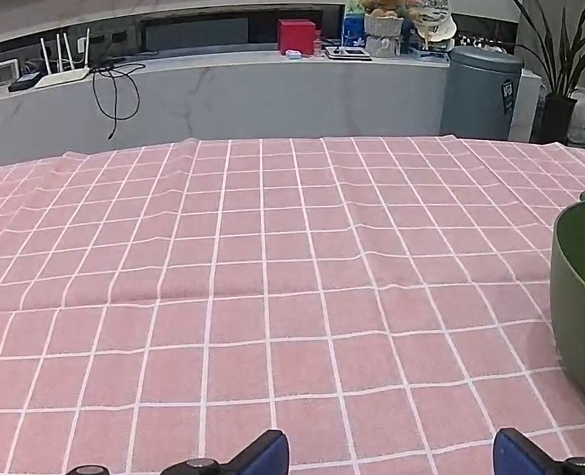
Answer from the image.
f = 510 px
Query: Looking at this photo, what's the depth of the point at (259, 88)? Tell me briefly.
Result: I'd say 1.71 m.
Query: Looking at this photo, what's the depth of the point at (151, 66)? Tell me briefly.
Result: I'd say 1.70 m.
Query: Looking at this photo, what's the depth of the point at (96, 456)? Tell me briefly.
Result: I'd say 0.24 m.
